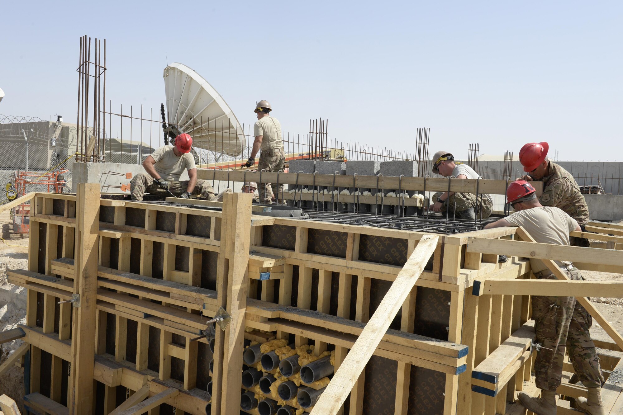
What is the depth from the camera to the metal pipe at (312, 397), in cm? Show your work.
Edges: (298, 388), (326, 388)
Actual size parallel to the image plane ≈ 26.0 cm
Size in the image = 326 − 298 = 28 px
Focal length ≈ 460 px
Distance from the camera = focal length × actual size / size in the image = 460 × 26.0 / 28 = 427.1 cm
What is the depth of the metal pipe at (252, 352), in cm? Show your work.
Edges: (252, 345), (252, 364)
Actual size parallel to the image plane ≈ 19.8 cm
Size in the image = 364 − 345 = 19 px
Distance from the camera = focal length × actual size / size in the image = 460 × 19.8 / 19 = 479.4 cm
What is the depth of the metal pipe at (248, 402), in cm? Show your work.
Edges: (249, 391), (249, 410)
Actual size parallel to the image plane ≈ 19.9 cm
Size in the image = 410 − 391 = 19 px
Distance from the camera = focal length × actual size / size in the image = 460 × 19.9 / 19 = 481.8 cm
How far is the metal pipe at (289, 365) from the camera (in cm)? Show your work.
Edges: (278, 367), (298, 359)
Actual size parallel to the image plane ≈ 20.0 cm
Size in the image = √((298 − 278)² + (367 − 359)²) = 22 px
Distance from the camera = focal length × actual size / size in the image = 460 × 20.0 / 22 = 418.2 cm
